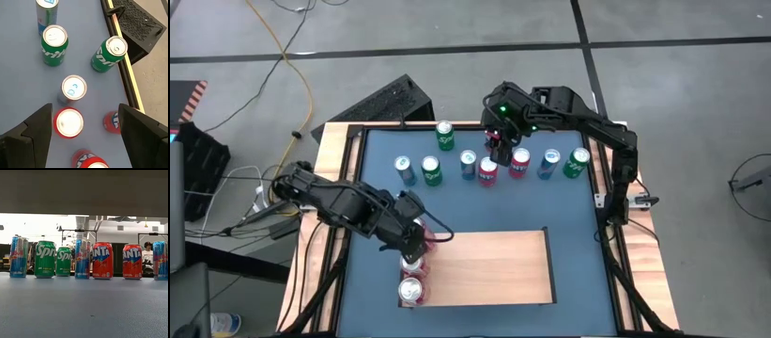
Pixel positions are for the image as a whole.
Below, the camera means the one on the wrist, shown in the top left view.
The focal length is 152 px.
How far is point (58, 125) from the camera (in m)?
0.286
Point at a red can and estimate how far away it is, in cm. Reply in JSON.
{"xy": [68, 122], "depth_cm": 29.1}
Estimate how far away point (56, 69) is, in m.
0.449
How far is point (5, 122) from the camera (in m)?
0.388
